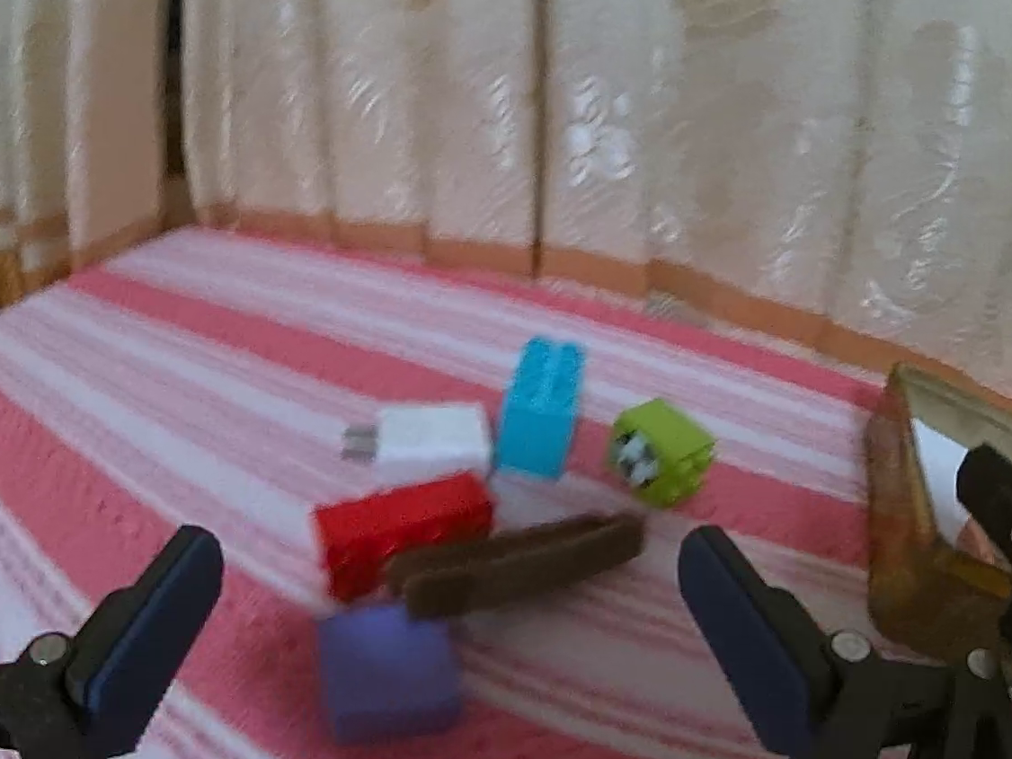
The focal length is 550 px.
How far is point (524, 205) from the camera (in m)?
0.414
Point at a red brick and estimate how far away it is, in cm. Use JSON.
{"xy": [402, 541], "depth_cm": 17.8}
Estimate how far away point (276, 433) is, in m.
0.261
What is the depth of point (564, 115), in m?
0.358
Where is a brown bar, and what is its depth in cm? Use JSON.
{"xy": [519, 563], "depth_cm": 16.6}
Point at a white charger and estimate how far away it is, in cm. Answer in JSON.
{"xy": [429, 437], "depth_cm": 23.1}
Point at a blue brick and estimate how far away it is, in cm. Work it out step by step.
Location: (541, 406)
Edge pixels: (503, 400), (578, 415)
Size in the image = √((578 - 503)² + (415 - 400)²) = 76 px
True size ≈ 3.3 cm
Distance = focal length × true size / size in the image = 550 × 3.3 / 76 = 23.9 cm
